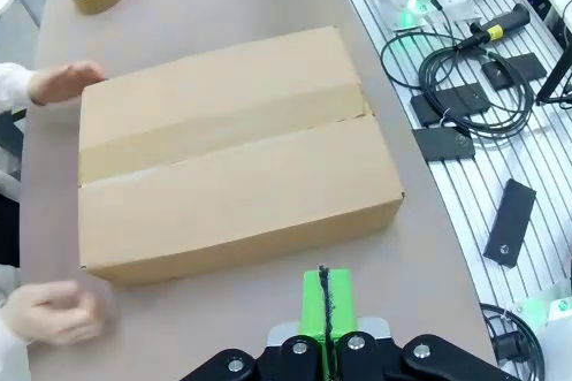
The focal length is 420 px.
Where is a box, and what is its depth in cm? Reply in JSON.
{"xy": [241, 153], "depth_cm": 44.5}
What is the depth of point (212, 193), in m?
0.428
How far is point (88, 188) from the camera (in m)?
0.439
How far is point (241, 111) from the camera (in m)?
0.467
